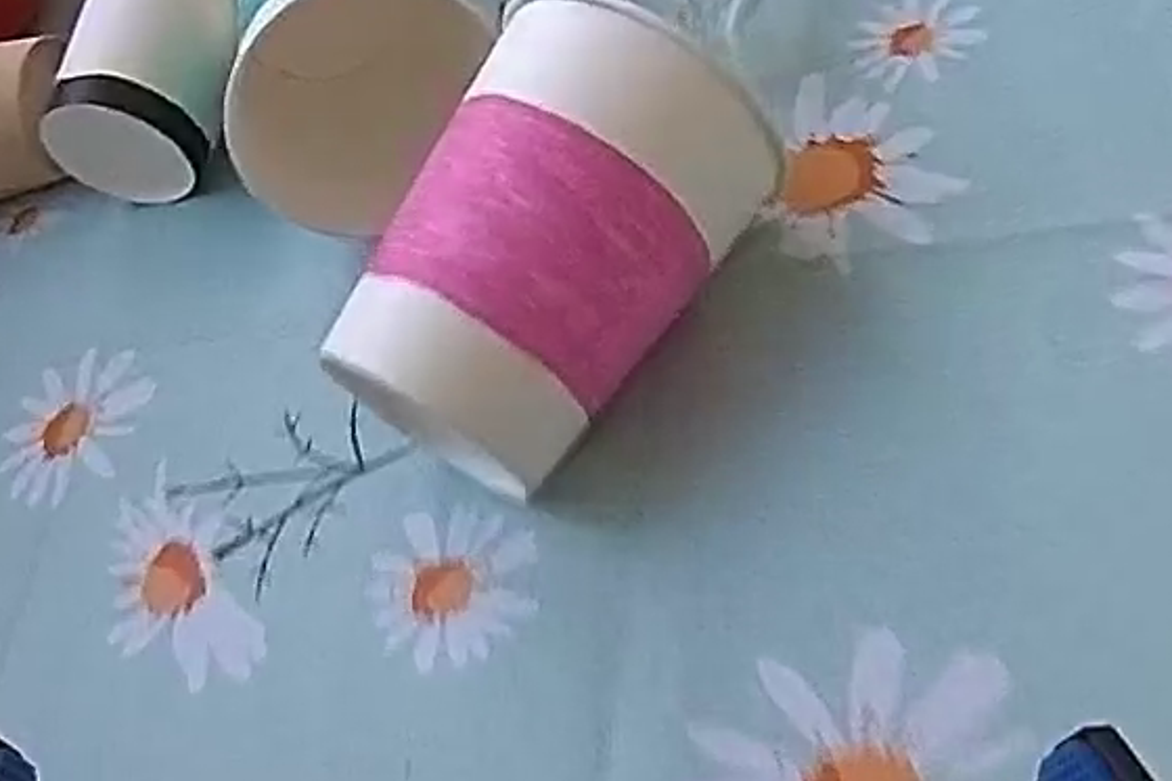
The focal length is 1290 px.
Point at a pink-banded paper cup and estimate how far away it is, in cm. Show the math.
Pixel: (595, 176)
Edge pixels: (429, 153), (672, 324)
Apparent size = √((672 - 429)² + (324 - 153)²) = 297 px
True size ≈ 6.1 cm
Distance = focal length · true size / apparent size = 1290 · 6.1 / 297 = 26.5 cm
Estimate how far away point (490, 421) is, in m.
0.247
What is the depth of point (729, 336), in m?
0.285
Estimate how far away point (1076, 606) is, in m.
0.218
